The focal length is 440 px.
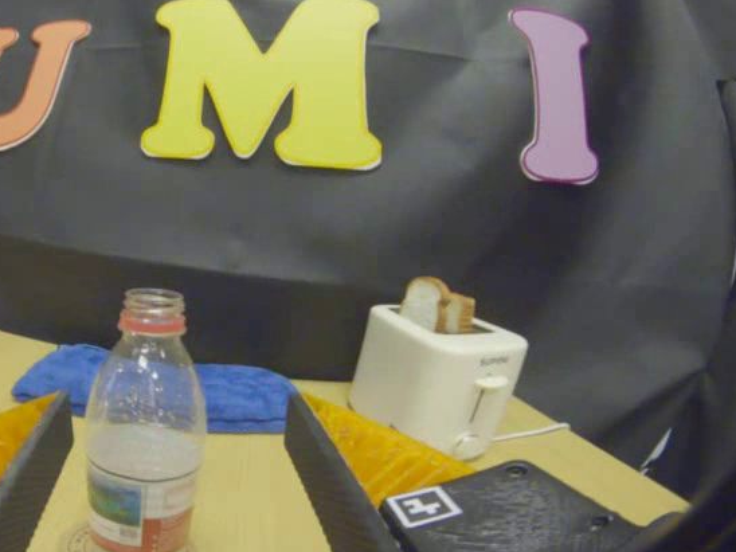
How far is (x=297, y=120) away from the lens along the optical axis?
57.8 cm

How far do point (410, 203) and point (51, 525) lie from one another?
58.2 cm

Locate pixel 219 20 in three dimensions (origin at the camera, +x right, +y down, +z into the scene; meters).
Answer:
(-0.202, -0.461, 0.549)

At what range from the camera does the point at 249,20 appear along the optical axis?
1.824ft

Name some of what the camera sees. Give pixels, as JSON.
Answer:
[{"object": "water bottle", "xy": [147, 449]}]

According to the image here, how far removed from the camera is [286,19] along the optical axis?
0.560 meters

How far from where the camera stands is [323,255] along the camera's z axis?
60.8cm

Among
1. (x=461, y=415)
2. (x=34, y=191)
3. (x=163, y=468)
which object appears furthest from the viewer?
(x=34, y=191)

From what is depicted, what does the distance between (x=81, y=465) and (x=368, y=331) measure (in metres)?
0.395

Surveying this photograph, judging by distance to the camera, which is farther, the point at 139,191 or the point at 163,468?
the point at 139,191

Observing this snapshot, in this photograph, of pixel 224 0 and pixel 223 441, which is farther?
pixel 224 0

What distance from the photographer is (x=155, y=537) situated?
0.182m

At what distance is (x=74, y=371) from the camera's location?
42.6cm

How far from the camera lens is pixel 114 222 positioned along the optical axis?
0.568m

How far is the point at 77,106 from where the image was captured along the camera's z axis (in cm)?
54.4

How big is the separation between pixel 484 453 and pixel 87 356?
52.4 centimetres

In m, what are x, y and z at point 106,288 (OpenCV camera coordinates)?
(-0.399, 0.032, 0.584)

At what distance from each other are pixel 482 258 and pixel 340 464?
557 millimetres
